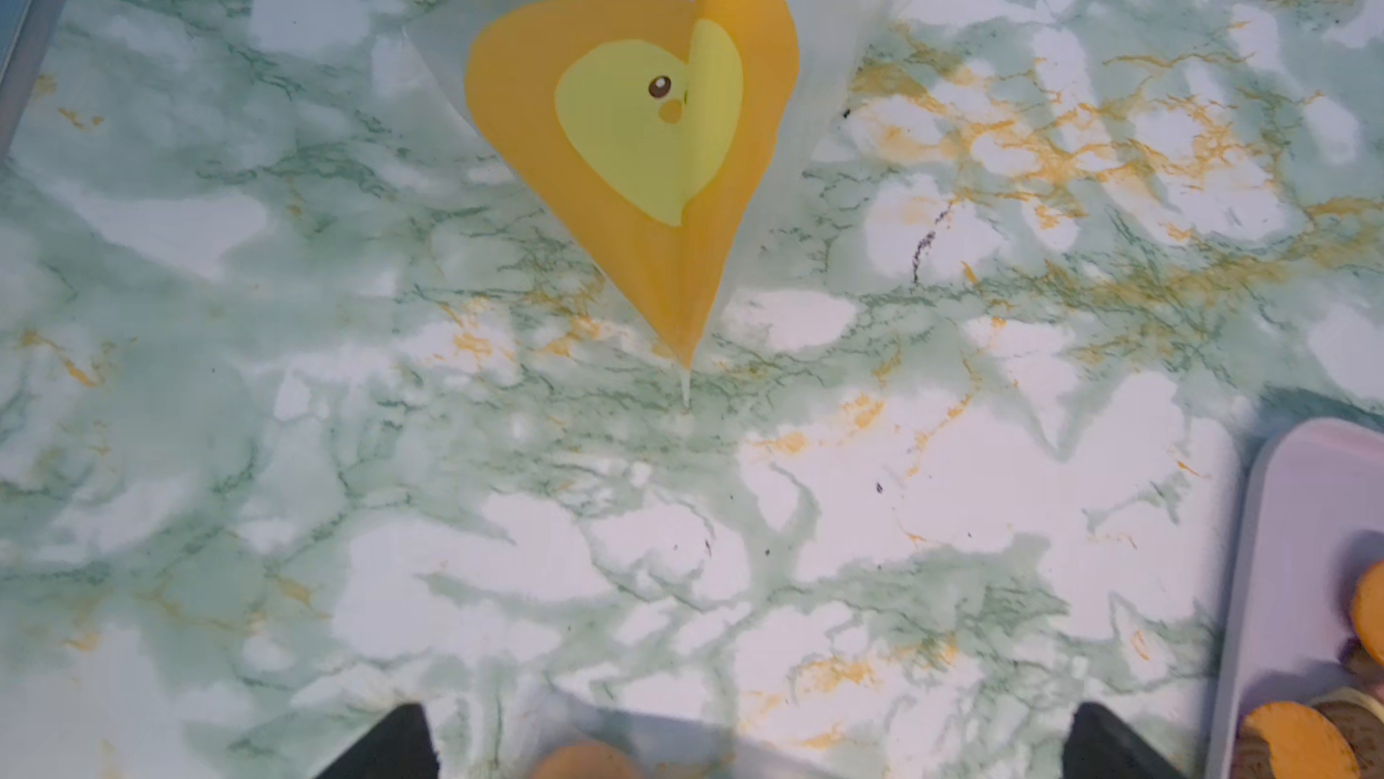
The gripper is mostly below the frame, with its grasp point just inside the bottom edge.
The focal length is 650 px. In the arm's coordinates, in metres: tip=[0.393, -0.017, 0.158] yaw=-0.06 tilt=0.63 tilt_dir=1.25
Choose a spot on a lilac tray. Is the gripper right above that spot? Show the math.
Lilac tray: pixel (1351, 496)
Where the gripper would land: (659, 575)
Error right in the image ≈ 0.305 m
Error up in the image ≈ 0.023 m
Image right, in the arm's axes = (cos(yaw), sin(yaw)) = (cos(-0.06), sin(-0.06)) = (0.998, -0.060)
Image up, in the arm's axes = (-sin(yaw), cos(yaw)) = (0.060, 0.998)
Move = error right × image right + error up × image up = 0.305 × (0.998, -0.060) + 0.023 × (0.060, 0.998) = (0.306, 0.005) m
Goal = tip + move = (0.393, -0.017) + (0.306, 0.005) = (0.699, -0.012) m
Length of the move = √(0.306² + 0.005²) = 0.306 m
Lined up (within 0.02 m)? 0.306 ≥ 0.02, so no
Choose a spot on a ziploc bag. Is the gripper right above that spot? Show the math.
Ziploc bag: pixel (651, 51)
Where the gripper would land: (659, 575)
Error right in the image ≈ -0.009 m
Error up in the image ≈ 0.157 m
Image right, in the arm's axes = (cos(yaw), sin(yaw)) = (cos(-0.06), sin(-0.06)) = (0.998, -0.060)
Image up, in the arm's axes = (-sin(yaw), cos(yaw)) = (0.060, 0.998)
Move = error right × image right + error up × image up = -0.009 × (0.998, -0.060) + 0.157 × (0.060, 0.998) = (0.000, 0.157) m
Goal = tip + move = (0.393, -0.017) + (0.000, 0.157) = (0.393, 0.140) m
Length of the move = √(0.000² + 0.157²) = 0.157 m
Lined up (within 0.02 m)? 0.157 ≥ 0.02, so no
